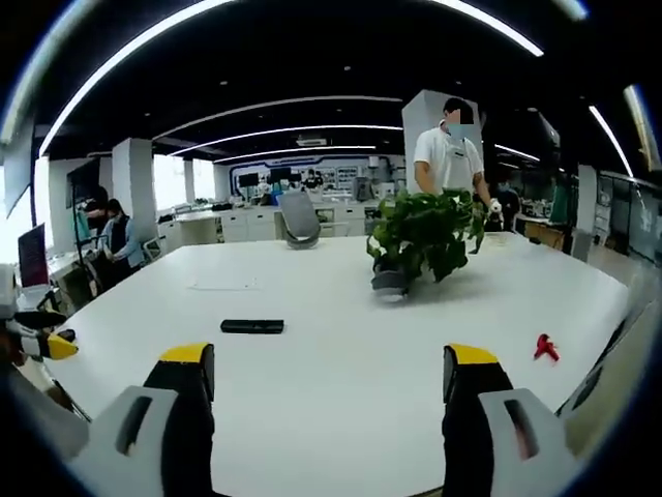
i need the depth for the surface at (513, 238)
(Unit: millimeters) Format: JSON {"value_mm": 1043}
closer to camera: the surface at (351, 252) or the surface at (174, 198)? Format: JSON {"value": "surface at (351, 252)"}
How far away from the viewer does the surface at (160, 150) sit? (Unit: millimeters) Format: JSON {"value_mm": 3816}
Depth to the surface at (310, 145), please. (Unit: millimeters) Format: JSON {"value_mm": 5207}
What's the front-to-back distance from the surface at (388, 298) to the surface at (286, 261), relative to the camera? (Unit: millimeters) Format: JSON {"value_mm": 316}
